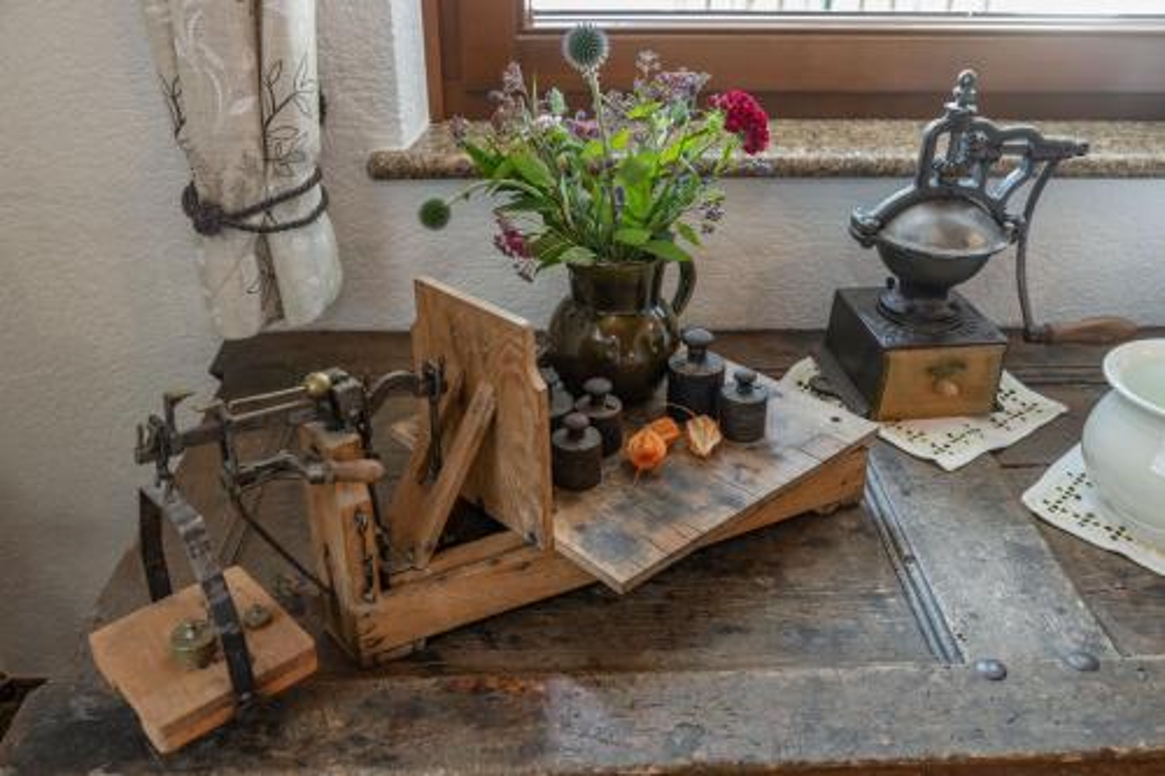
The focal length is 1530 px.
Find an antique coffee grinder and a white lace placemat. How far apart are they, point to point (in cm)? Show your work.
Antique coffee grinder: at (930, 262), depth ≈ 139.8 cm
White lace placemat: at (954, 429), depth ≈ 144.4 cm
Gap across the image ≈ 15.8 cm
Depth gap = 144.4 − 139.8 = 4.6 cm
Distance = √(gap across the image² + depth gap²) = √(15.8² + 4.6²) = 16.5 cm
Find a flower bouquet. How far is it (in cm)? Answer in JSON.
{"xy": [606, 199], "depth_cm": 127.6}
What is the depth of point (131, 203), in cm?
160.5
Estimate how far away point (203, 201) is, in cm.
141.6
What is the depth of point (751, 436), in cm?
129.9
